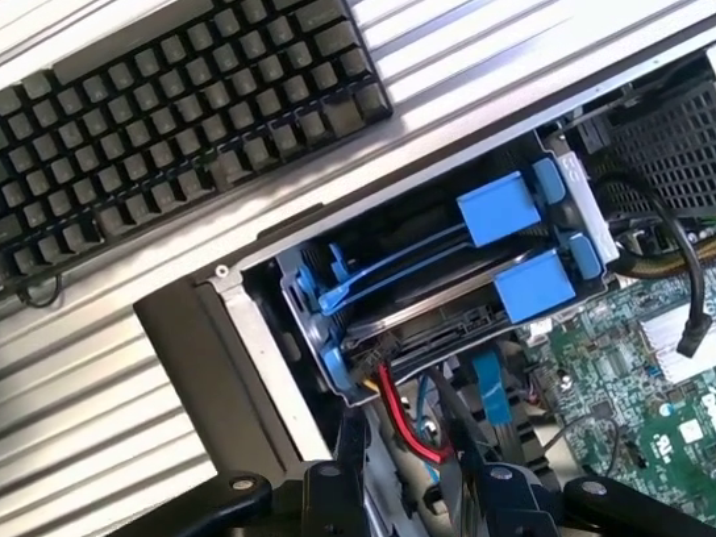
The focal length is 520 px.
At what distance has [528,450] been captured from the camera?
0.260m

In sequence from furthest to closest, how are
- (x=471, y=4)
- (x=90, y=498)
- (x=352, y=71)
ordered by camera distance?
(x=90, y=498)
(x=471, y=4)
(x=352, y=71)

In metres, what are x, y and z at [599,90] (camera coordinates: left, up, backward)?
(-0.082, 0.061, -0.175)

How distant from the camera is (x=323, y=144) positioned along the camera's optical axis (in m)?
0.329

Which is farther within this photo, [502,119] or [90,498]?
[90,498]

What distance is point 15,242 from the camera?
0.343 meters

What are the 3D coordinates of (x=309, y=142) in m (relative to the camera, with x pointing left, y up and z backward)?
(0.030, 0.078, -0.325)

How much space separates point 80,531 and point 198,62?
0.356 metres

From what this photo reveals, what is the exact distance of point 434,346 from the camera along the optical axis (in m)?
0.207

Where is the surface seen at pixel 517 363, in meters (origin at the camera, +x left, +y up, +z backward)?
(-0.105, -0.062, -0.336)

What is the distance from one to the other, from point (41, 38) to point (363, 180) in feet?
0.812

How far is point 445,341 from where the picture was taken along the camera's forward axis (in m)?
0.206

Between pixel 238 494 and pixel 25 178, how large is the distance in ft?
1.074

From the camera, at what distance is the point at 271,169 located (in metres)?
0.336

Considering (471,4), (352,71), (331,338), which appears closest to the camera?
(331,338)

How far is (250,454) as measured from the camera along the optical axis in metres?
0.195

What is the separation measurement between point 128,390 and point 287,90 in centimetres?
24.3

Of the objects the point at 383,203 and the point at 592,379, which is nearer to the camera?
the point at 383,203

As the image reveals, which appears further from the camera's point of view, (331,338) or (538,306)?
(331,338)

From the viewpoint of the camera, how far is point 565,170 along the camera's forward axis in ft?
0.622

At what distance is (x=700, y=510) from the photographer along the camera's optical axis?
1.075ft

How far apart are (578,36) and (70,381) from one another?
0.429m

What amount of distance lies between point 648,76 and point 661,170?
5.6 centimetres
